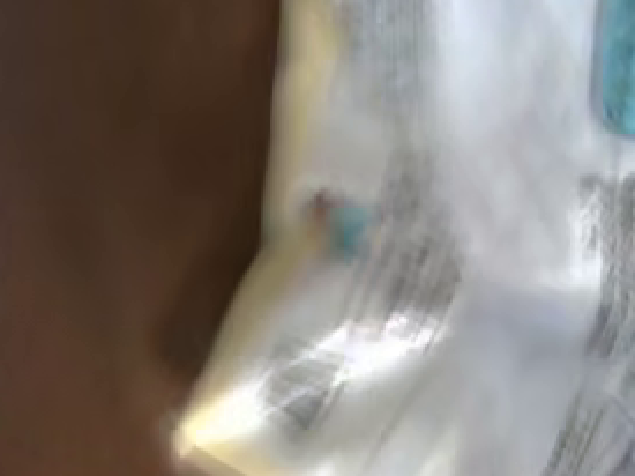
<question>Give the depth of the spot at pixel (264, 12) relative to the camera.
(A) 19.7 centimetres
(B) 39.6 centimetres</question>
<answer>A</answer>
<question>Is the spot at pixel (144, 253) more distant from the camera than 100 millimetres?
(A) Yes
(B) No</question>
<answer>A</answer>
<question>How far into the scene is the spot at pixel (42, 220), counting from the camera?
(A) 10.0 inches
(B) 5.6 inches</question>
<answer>A</answer>
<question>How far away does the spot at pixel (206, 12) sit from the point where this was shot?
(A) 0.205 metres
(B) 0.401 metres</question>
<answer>A</answer>
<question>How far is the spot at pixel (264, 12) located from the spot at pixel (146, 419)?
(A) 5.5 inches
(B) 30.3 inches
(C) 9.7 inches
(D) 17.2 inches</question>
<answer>A</answer>
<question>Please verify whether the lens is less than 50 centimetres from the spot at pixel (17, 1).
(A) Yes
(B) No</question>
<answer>A</answer>
